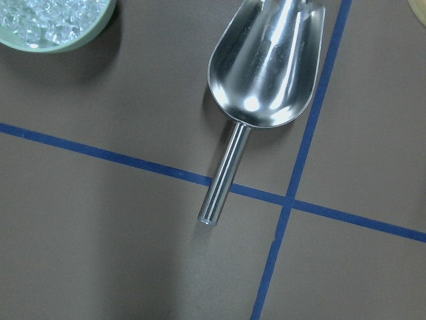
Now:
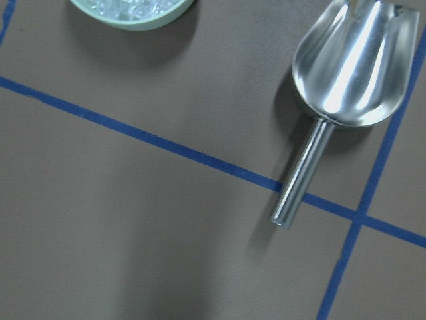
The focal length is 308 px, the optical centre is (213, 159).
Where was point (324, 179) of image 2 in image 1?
[254, 172]
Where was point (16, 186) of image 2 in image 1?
out of view
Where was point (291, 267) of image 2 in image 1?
[232, 252]
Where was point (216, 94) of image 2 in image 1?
[147, 102]
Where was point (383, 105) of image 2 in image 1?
[293, 103]
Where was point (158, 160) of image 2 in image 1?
[100, 170]
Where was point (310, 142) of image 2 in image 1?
[230, 145]
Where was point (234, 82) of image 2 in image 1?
[163, 89]
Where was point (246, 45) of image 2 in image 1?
[170, 52]
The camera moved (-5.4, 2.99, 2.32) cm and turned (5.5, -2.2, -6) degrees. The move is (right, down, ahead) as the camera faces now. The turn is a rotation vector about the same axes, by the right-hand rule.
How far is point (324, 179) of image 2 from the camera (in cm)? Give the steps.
Match in image 1: (254, 172)
Lens distortion: small
Corrected for the turn = (254, 172) rotated by (-5.5, 2.2, 6) degrees = (263, 207)
Shift in x = 263 - 324 = -61 px
Pixels from centre = 263 - 213 = 50 px
Depth = (focal length * move right - pixels from centre * move ahead) / shift = (308 * (-5.4) - 50 * 2.32) / (-61) = (-1663.2 - 116) / (-61) = -1779.2 / (-61) = 29.2 cm
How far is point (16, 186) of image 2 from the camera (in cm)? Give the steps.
Match in image 1: out of view, so can't triangulate
Estimated depth: about 31.2 cm
